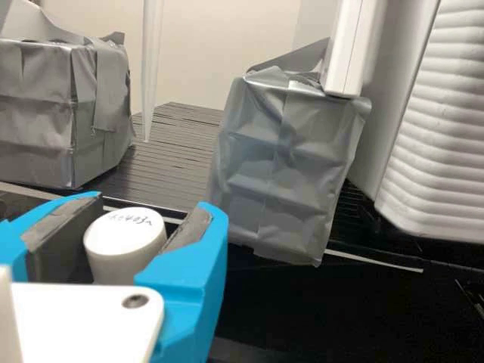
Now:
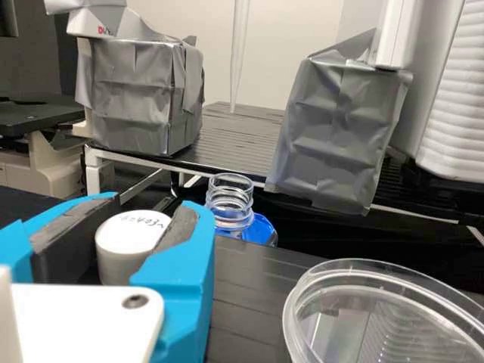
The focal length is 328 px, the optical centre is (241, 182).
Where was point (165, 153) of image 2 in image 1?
[69, 185]
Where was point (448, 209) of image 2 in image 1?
[411, 256]
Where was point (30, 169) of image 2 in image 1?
out of view
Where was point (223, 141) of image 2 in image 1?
[160, 159]
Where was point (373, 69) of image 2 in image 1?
[323, 95]
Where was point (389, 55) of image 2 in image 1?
[342, 79]
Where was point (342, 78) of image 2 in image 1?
[285, 104]
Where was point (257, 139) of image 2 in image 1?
[202, 155]
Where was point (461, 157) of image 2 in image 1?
[429, 211]
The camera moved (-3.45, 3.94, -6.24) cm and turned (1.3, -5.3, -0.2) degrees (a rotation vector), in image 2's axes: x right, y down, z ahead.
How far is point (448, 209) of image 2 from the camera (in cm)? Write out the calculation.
Same point in image 1: (411, 256)
Lens distortion: small
With the camera's turn undone = (411, 256) rotated by (-1.3, 5.3, 0.2) degrees = (452, 269)
Disparity in y = 269 - 209 = 60 px
Pixels from centre = 269 - 182 = 87 px
Depth = (focal length × move down - pixels from centre × move ahead) / disparity = (328 × 3.94 - 87 × (-6.24)) / 60 = (1292.32 - (-542.88)) / 60 = 1835.2 / 60 = 30.6 cm
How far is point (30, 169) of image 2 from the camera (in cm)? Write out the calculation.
Same point in image 1: out of view, so can't triangulate
Depth by eye ≈ 37.9 cm
